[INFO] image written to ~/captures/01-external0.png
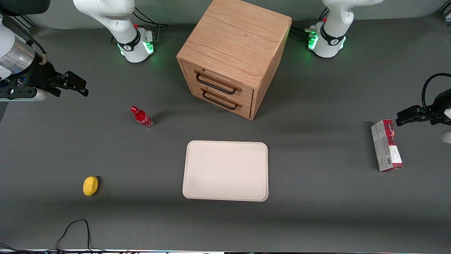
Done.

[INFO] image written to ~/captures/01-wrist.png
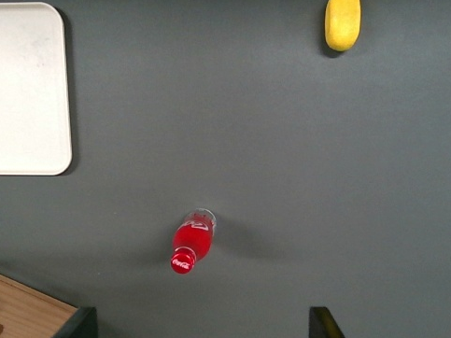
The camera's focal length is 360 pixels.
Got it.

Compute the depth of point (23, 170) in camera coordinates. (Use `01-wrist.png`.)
23.6 inches.
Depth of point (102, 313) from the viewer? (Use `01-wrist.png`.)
24.4 inches.
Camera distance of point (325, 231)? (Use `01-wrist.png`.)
23.4 inches.
